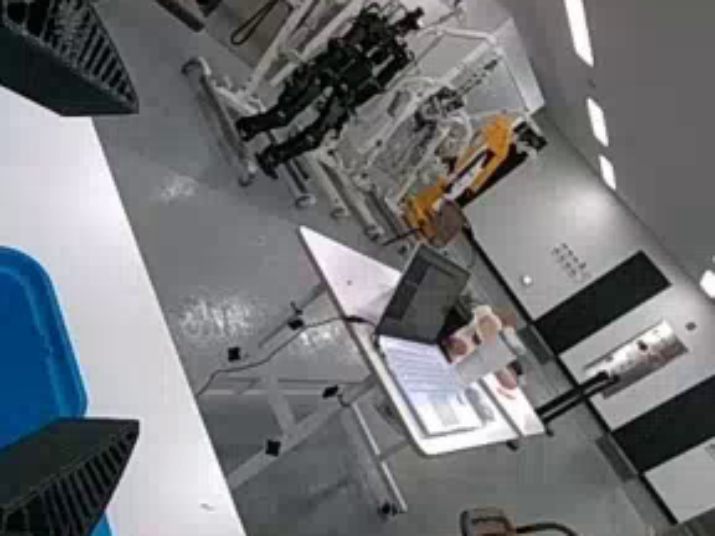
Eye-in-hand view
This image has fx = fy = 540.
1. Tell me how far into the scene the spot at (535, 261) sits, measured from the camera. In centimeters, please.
783.1 cm.
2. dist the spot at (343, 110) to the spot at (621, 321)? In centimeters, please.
598.1 cm.
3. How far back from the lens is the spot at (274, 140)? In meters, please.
3.872 m.
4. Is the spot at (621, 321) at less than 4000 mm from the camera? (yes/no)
No.
